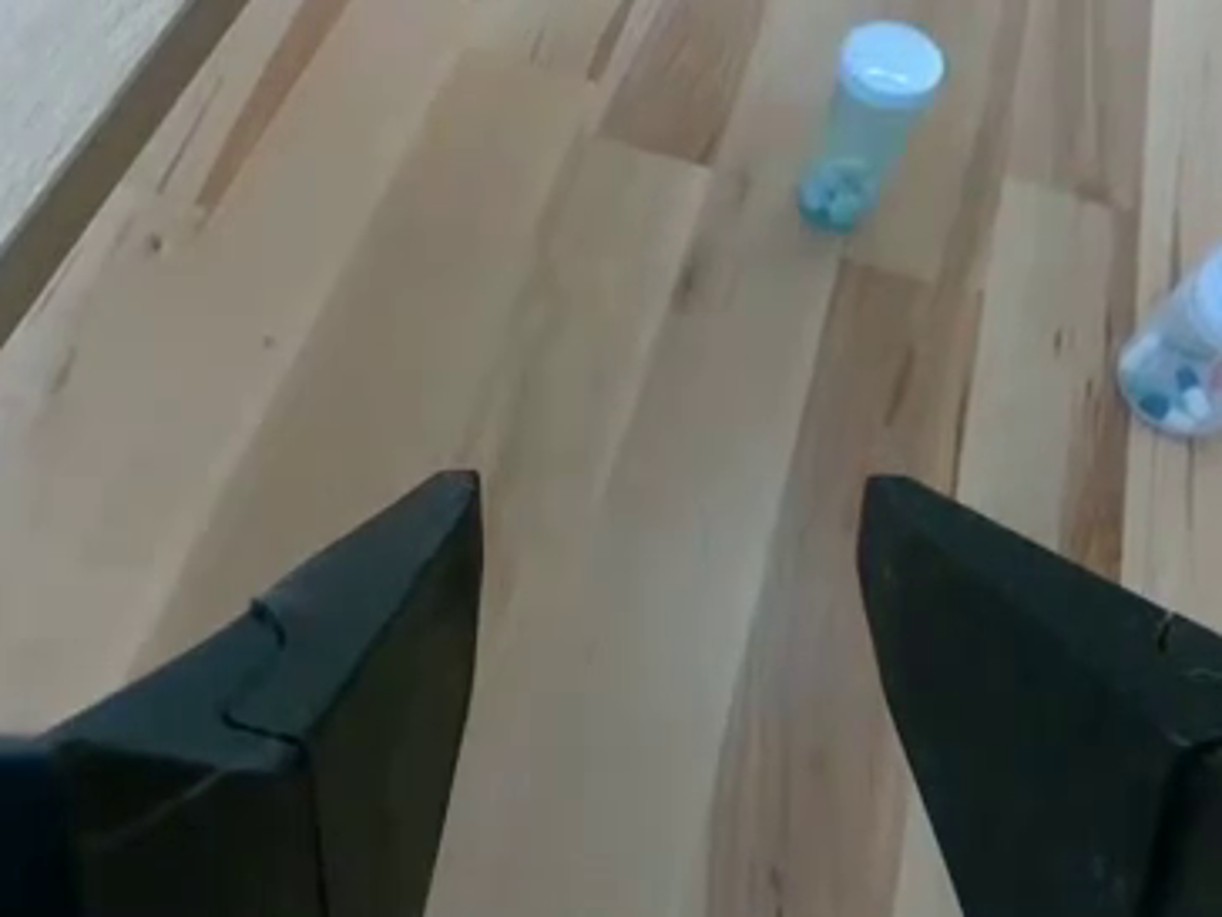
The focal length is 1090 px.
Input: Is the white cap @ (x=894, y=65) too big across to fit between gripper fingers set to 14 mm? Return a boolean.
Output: True
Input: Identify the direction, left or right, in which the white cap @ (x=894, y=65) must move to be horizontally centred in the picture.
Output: left
